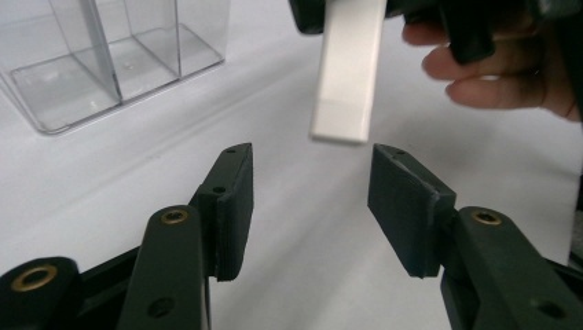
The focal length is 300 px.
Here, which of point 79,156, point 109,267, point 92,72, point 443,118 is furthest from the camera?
point 443,118

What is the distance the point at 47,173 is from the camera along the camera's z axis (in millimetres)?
145

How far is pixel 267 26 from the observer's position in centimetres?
27.3

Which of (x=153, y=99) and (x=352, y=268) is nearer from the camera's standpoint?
(x=352, y=268)

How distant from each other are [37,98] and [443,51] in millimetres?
217

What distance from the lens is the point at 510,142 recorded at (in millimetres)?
259

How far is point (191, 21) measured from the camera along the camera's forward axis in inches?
6.97

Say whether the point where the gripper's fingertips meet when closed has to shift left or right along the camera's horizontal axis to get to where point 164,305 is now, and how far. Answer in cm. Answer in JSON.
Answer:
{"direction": "left", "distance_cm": 3.1}

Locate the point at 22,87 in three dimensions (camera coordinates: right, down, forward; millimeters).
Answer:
(-155, -45, 171)

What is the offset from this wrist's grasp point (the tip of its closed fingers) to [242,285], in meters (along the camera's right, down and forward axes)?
(-0.032, 0.053, 0.026)

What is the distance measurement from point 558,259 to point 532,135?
129 millimetres

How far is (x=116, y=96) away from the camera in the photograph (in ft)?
0.566

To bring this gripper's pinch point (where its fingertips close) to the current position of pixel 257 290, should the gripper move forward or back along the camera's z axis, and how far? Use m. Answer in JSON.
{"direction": "forward", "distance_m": 0.026}

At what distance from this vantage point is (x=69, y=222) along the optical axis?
0.444ft

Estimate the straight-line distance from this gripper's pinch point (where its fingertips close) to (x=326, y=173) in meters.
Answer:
0.078

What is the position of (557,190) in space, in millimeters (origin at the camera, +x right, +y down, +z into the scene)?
(211, 20, 235)

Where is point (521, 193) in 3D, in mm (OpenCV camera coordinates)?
(173, 21, 223)

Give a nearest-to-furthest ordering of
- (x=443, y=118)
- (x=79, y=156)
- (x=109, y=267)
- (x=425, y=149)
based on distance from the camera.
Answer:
(x=109, y=267), (x=79, y=156), (x=425, y=149), (x=443, y=118)

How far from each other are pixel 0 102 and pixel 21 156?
41 millimetres

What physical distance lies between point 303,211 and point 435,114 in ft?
0.528

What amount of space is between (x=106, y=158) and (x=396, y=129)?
19.5 centimetres

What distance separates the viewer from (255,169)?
177 millimetres

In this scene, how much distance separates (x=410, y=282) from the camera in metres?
0.159

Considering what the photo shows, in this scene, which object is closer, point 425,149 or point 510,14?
point 510,14

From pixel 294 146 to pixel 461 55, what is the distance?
0.104 metres

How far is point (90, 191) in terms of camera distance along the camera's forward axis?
145mm

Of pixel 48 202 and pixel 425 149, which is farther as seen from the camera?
pixel 425 149
